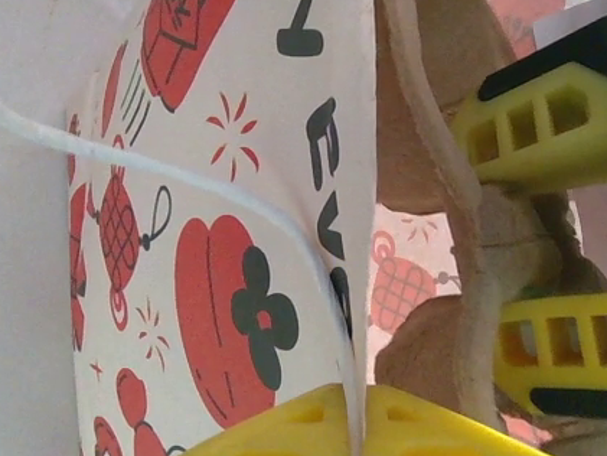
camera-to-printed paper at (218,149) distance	13.0cm.
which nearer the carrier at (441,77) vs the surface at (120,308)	The carrier at (441,77).
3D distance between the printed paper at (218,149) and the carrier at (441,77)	6.9cm.
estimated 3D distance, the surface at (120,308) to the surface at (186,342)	6.3cm.
